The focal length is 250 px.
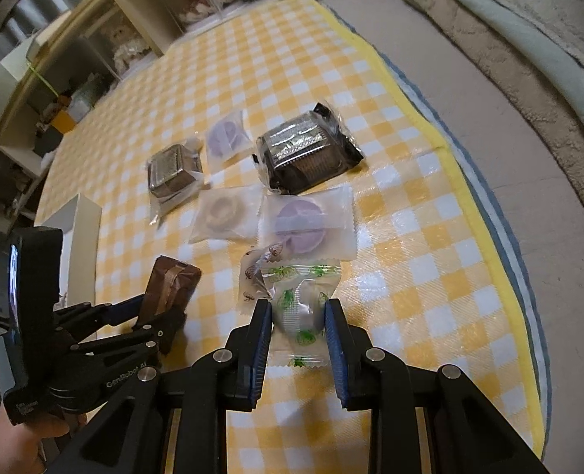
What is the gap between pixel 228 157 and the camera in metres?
0.263

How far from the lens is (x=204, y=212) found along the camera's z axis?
0.811ft

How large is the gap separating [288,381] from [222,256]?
0.397 ft

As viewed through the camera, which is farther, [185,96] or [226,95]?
[185,96]

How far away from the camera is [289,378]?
0.163 meters

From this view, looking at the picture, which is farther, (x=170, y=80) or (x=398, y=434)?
(x=170, y=80)

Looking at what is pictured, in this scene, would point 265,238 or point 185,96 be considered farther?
point 185,96

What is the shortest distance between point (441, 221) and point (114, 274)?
0.356 meters

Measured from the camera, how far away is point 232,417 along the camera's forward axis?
0.160 meters

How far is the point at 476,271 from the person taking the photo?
148 mm

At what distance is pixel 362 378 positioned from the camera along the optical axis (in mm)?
67

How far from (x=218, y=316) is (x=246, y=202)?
0.107 m

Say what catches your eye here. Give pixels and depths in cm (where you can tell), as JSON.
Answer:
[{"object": "beige ring", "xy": [221, 212]}, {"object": "small brown candy", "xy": [252, 269], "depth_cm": 19.6}]

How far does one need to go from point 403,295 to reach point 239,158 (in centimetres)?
20.6

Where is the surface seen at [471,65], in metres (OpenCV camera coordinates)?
(0.260, -0.252, 0.234)

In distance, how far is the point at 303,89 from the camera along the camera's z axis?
0.852ft

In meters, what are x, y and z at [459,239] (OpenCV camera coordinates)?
(0.126, 0.001, 0.161)

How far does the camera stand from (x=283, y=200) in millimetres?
212
